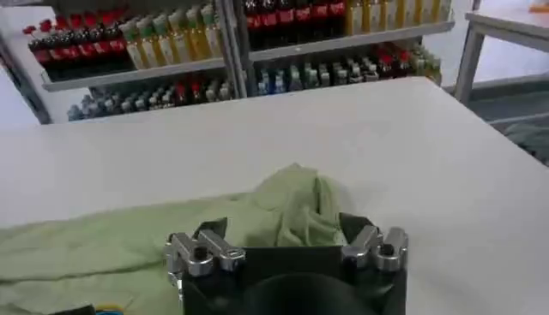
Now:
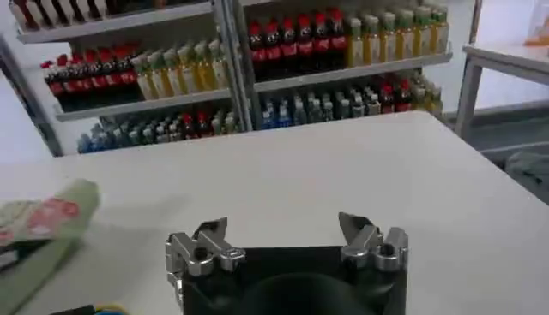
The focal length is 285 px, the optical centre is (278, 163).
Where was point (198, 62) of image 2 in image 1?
[190, 29]
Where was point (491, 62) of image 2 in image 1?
[494, 29]
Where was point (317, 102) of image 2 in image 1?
[314, 72]
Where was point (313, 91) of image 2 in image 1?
[310, 61]
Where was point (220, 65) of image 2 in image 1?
[213, 32]
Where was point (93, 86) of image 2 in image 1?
[80, 53]
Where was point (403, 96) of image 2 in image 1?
[402, 67]
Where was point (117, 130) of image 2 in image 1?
[109, 101]
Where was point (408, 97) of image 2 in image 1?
[407, 68]
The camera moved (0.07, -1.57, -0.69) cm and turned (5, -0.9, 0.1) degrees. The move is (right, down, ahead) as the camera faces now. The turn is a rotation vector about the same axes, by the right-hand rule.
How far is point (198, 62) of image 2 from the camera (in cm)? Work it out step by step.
Same point in image 1: (190, 29)
Lens distortion: small
Without the rotation = (190, 29) rotated by (-5, 0.9, -0.1) degrees = (198, 59)
Parallax in y = 59 − 62 = -3 px, too small to triangulate
Estimated depth ≈ 129.2 cm
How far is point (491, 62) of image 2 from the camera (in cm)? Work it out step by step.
Same point in image 1: (494, 29)
Lens distortion: small
Without the rotation = (494, 29) rotated by (-5, 0.9, -0.1) degrees = (493, 57)
Parallax in y = 57 − 62 = -5 px, too small to triangulate
Estimated depth ≈ 98.3 cm
